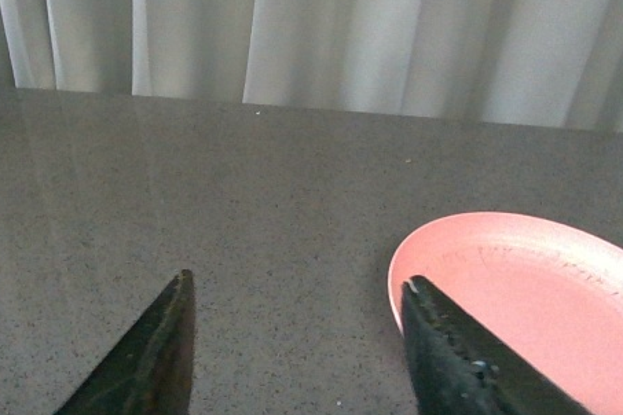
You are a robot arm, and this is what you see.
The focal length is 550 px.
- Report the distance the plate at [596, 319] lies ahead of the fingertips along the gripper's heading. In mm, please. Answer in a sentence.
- Depth-wise, along the approach, the plate at [596, 319] lies in front of the fingers by 228 millimetres.
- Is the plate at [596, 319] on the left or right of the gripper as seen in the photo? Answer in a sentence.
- Compared with the jaws, the plate at [596, 319] is off to the right.
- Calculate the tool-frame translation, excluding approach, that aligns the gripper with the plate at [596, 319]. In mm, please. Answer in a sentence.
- The in-plane displacement from the gripper axis to the plate at [596, 319] amounts to 260 millimetres right and 233 millimetres down.
